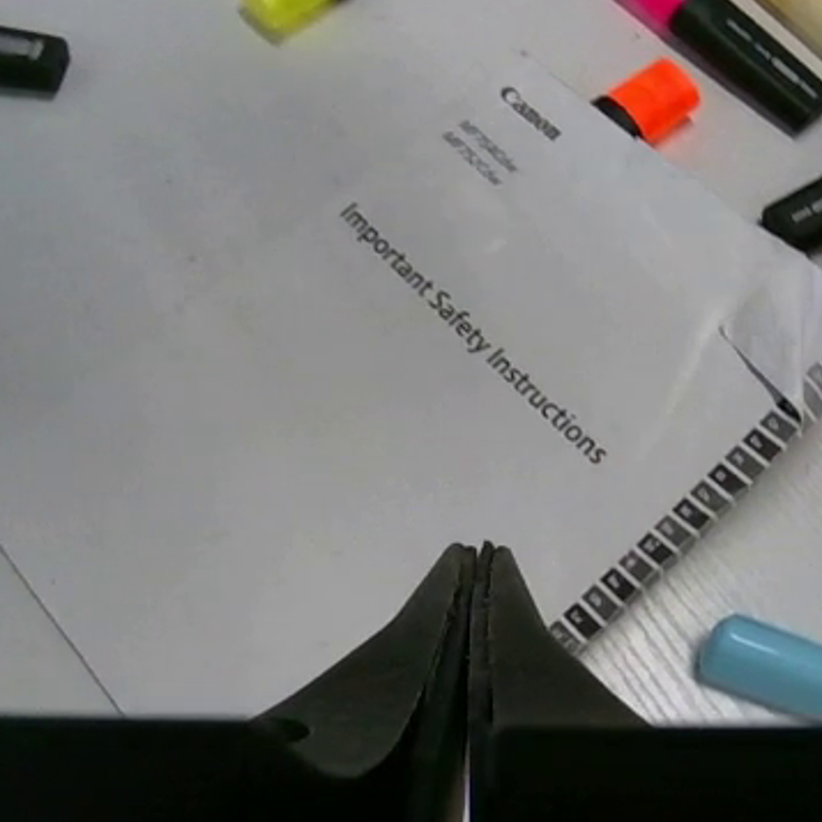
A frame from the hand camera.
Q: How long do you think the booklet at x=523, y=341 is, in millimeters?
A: It comes to about 257 mm.
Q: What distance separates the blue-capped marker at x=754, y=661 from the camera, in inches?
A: About 10.8 in.
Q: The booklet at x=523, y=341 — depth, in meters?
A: I'd say 0.305 m.
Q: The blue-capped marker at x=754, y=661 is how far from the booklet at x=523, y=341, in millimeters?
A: About 127 mm, straight-line.
